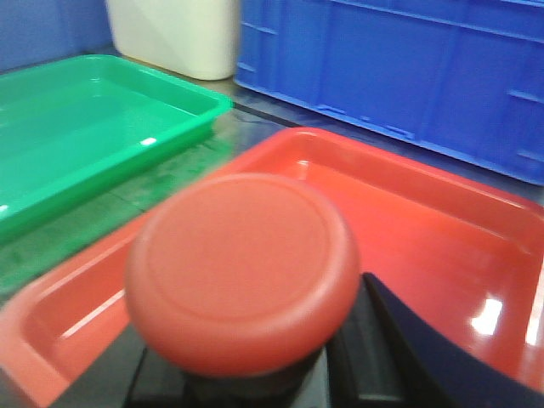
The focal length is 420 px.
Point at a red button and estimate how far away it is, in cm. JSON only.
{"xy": [242, 275], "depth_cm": 7.0}
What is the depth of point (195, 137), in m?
0.456
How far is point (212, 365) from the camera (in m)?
0.064
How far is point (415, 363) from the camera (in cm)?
7.3
